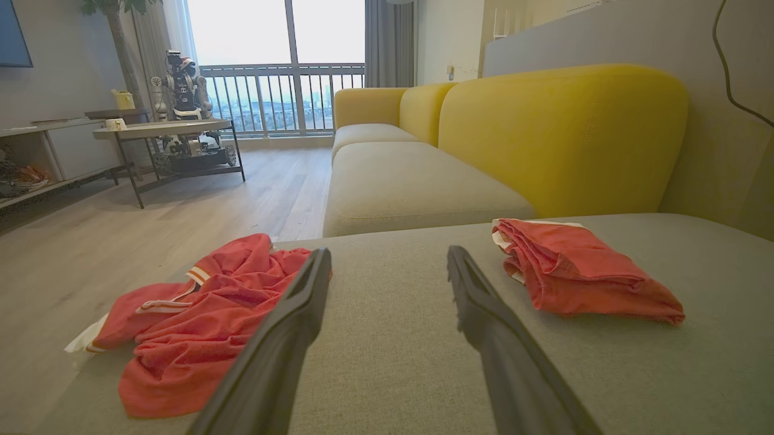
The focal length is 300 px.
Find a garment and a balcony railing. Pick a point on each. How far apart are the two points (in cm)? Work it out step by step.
Garment: at (189, 321), depth ~ 26.6 cm
Balcony railing: at (273, 97), depth ~ 374.5 cm
Offset in the image plane ~ 220.6 cm
Depth offset = 374.5 - 26.6 = 347.9 cm
Straight-line distance = sqrt(offset in the image plane**2 + depth offset**2) = sqrt(220.6**2 + 347.9**2) = 411.9 cm
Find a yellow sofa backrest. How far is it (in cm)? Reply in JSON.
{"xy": [571, 132], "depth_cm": 71.7}
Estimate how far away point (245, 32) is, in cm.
346.1
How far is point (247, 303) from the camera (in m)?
0.309
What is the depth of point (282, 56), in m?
3.599
